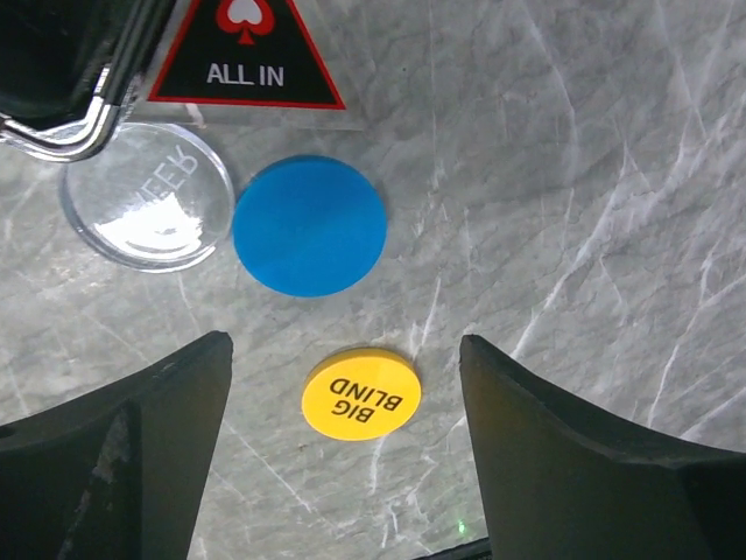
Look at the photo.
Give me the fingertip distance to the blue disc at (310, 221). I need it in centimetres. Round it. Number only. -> 4
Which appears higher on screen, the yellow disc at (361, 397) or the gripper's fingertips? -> the gripper's fingertips
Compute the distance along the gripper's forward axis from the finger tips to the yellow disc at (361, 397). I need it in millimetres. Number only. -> 16
